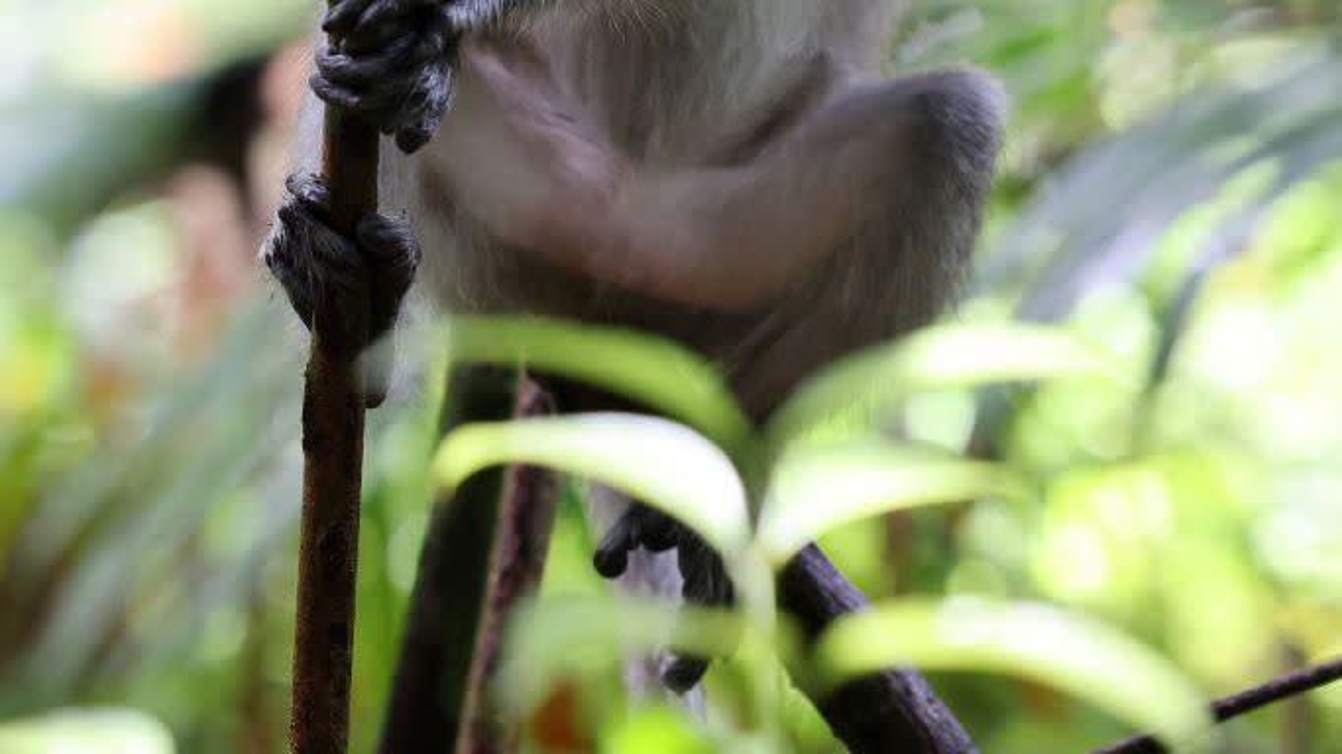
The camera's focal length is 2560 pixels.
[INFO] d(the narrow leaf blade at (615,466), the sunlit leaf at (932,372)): 9.1cm
